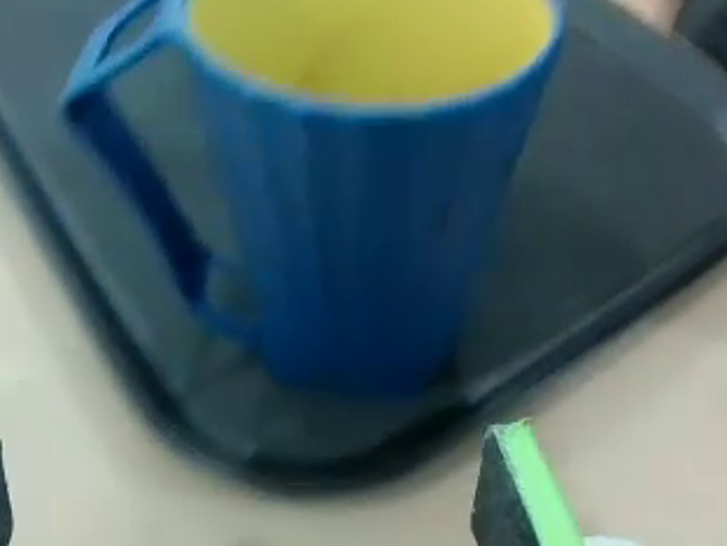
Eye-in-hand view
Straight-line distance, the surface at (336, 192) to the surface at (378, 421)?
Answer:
9 centimeters
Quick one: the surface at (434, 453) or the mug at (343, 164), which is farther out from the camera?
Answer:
The surface at (434, 453)
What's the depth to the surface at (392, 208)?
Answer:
17 centimeters
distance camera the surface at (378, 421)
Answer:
24 centimeters
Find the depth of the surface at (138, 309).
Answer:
26 centimeters
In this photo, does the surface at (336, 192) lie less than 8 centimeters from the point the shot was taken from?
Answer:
No
